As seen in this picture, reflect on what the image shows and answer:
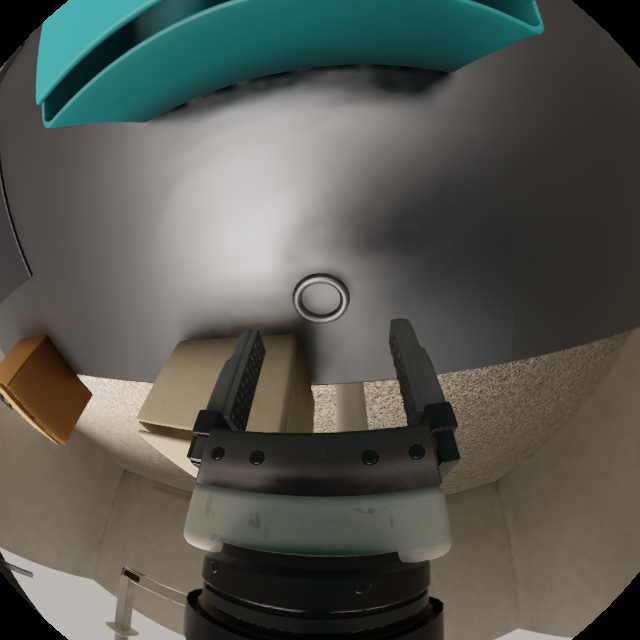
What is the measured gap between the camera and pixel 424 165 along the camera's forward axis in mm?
116

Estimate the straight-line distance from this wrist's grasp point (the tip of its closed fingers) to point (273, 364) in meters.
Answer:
0.056

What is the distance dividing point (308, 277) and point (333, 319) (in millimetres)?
37

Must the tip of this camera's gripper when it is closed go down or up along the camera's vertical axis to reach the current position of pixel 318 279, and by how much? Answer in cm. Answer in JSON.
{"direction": "up", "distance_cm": 3.5}

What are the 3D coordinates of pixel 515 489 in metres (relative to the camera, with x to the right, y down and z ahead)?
(4.348, 3.770, 3.262)

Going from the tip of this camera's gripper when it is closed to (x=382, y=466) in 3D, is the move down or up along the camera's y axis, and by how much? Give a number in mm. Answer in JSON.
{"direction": "down", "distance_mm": 29}

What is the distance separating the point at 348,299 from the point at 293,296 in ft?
0.125

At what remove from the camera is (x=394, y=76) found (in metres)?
0.083

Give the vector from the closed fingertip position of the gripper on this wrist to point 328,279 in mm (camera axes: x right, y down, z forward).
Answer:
(3, -35, 28)

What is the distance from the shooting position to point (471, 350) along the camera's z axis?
20.3 cm

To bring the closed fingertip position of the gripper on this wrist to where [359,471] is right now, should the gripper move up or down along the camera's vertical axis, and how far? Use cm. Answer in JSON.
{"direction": "down", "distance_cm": 3.0}

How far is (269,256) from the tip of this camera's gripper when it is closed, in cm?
6.8

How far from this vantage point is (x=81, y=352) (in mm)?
236

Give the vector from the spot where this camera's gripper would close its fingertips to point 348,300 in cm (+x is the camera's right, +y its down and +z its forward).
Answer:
(1.7, -2.2, 3.8)

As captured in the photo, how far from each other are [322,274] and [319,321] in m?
0.037

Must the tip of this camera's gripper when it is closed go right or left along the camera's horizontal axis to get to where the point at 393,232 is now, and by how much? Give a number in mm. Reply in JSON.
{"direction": "right", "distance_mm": 44}

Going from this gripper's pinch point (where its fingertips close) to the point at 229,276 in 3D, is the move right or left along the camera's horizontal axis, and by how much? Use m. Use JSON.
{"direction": "left", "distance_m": 0.067}

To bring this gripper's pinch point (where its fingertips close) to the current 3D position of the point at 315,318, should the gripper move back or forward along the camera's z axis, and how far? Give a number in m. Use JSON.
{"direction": "forward", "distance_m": 0.048}

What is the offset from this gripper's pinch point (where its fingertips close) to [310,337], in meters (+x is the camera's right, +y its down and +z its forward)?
(-0.010, 0.005, 0.067)

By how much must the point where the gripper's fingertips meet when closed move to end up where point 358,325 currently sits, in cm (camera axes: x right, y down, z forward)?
(2.7, -0.5, 5.8)
